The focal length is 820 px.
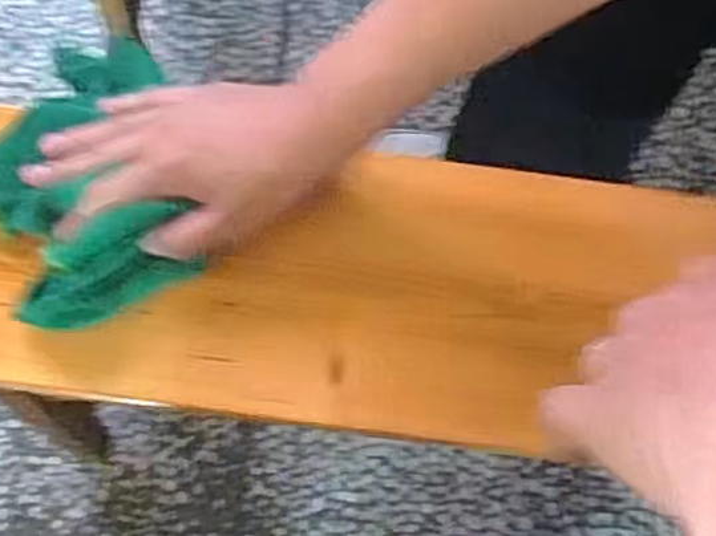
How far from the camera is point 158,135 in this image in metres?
0.455

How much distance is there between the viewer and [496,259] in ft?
1.606

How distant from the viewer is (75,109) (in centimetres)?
50.2

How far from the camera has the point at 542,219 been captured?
49.7 centimetres

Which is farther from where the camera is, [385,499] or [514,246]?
[385,499]

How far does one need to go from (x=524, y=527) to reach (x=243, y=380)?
0.496 m

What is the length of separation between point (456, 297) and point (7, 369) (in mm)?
259

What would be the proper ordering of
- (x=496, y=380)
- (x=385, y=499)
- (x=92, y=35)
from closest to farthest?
(x=496, y=380) < (x=385, y=499) < (x=92, y=35)

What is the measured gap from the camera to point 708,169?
0.976 meters

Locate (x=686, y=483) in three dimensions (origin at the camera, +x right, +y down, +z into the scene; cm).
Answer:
(7.0, 4.6, 17.6)

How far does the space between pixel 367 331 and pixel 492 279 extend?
0.080 m

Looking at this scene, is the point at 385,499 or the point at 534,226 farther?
the point at 385,499

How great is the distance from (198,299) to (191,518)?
458 millimetres

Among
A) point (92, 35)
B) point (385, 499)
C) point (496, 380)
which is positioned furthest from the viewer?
point (92, 35)

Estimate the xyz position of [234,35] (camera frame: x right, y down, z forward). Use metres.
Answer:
(-0.150, -0.283, 0.999)

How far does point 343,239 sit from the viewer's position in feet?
1.595

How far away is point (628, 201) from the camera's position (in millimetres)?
501

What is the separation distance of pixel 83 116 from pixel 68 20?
0.565 metres

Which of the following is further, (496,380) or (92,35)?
(92,35)

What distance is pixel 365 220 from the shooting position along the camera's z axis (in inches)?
19.30

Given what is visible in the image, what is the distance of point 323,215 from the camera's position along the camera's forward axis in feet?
1.602

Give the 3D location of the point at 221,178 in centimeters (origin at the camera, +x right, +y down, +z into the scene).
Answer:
(-7.3, -4.8, 44.2)

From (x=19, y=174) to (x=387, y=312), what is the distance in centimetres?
23.1
